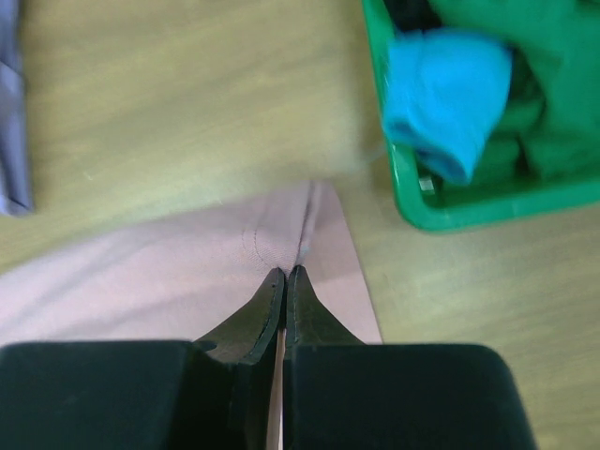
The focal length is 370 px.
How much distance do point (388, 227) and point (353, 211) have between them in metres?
0.024

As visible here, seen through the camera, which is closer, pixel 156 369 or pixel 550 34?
pixel 156 369

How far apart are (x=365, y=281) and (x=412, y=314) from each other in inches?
1.51

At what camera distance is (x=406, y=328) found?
0.802ft

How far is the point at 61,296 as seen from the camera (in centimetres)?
26.2

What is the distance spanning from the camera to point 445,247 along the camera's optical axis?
236 mm

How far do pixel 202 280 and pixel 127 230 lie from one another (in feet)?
0.203

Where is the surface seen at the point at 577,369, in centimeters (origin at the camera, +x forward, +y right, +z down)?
(23.9, 17.9, 9.3)

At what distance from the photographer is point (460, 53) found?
0.474 feet

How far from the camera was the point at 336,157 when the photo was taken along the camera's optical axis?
234 mm

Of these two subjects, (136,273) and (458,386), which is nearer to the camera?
(458,386)

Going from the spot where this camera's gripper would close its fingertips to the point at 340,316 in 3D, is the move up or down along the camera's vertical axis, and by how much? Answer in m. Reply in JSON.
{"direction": "down", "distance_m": 0.040}

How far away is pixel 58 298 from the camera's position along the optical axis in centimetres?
26.2

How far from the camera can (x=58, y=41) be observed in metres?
0.239

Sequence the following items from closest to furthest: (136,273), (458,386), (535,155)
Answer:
(458,386), (535,155), (136,273)

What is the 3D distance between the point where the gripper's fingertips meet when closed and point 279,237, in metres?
0.096

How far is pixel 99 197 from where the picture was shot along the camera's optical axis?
9.85 inches

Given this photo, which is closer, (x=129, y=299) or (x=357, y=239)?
(x=357, y=239)

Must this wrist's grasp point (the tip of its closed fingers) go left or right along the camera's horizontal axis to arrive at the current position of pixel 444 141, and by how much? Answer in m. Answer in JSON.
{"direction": "right", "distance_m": 0.058}

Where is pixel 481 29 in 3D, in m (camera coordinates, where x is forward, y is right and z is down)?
(0.148, 0.072, -0.080)

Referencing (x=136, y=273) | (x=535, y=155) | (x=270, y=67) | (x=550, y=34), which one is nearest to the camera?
(x=550, y=34)

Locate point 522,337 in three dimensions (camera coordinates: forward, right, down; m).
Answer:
(0.239, 0.144, 0.071)

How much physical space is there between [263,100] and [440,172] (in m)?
0.120

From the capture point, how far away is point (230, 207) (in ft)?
0.800

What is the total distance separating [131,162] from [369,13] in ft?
0.569

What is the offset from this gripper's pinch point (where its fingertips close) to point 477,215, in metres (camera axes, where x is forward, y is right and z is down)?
(0.021, 0.086, -0.025)
